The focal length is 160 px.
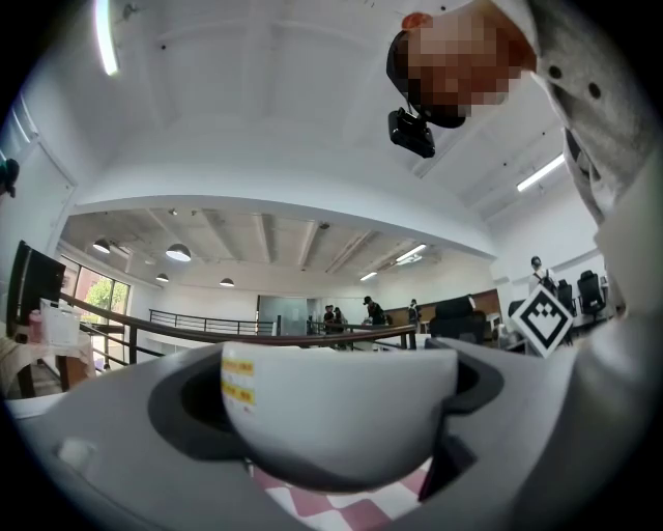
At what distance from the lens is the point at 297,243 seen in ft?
15.569

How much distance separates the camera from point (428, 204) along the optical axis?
220.8 centimetres

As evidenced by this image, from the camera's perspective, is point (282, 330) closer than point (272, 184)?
No

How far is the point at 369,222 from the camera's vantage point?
1.712 metres

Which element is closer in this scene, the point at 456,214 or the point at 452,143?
the point at 452,143

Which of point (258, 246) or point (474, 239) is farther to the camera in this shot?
point (258, 246)

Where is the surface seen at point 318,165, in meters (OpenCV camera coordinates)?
(-0.175, -1.203, 1.689)

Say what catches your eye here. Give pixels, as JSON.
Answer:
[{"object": "bowl", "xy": [338, 415]}]

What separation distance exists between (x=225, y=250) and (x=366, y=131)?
4786 millimetres

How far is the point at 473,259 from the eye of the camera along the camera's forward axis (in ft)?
11.685

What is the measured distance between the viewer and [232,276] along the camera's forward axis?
468.6cm

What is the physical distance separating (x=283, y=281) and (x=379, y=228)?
4.282 m

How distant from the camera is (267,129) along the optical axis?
161.7 centimetres

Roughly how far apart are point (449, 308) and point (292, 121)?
119.62 inches

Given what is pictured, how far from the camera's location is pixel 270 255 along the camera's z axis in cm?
513.4

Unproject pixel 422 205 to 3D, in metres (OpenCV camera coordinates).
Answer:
(1.363, -0.916, 2.130)

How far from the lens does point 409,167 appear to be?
240.2cm

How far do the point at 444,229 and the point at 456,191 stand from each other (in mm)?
1435
